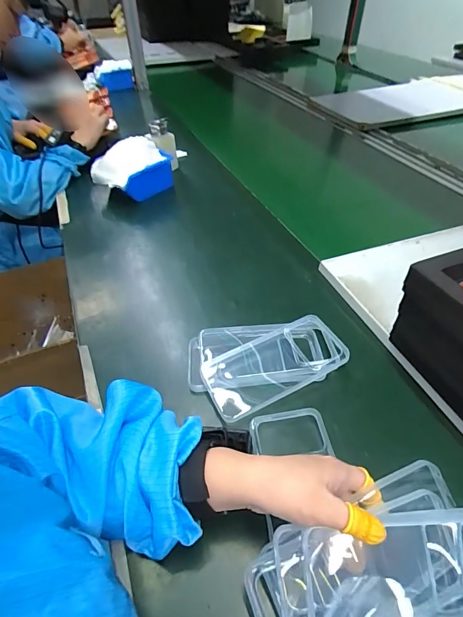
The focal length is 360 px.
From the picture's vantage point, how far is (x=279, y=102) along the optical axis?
51.79 inches

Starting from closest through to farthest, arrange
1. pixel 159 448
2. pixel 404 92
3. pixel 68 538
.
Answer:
pixel 68 538
pixel 159 448
pixel 404 92

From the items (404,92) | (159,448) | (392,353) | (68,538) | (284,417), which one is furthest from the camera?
(404,92)

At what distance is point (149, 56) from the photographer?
1.705 m

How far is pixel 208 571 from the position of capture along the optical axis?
0.308 metres

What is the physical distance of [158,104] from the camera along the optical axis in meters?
1.309

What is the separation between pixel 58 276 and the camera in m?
1.012

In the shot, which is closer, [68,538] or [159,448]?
[68,538]

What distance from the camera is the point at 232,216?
0.697 meters

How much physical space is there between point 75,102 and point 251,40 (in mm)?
1126

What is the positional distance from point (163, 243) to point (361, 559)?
54.3cm

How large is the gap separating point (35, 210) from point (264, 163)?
0.978m

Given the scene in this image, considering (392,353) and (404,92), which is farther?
(404,92)

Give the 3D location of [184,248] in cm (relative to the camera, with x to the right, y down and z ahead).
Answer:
(-8.5, -10.8, 64.5)

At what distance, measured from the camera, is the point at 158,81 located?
1610 millimetres

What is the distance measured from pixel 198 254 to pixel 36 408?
0.384 metres

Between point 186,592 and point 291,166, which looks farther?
point 291,166

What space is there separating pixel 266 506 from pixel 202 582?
103mm

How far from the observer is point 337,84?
1.666m

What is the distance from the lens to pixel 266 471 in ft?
0.926

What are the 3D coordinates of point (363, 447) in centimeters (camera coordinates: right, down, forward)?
(13.9, 14.6, 37.5)

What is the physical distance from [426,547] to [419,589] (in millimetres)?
31

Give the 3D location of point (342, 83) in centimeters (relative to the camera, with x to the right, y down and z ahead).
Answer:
(51.3, -104.4, 165.4)
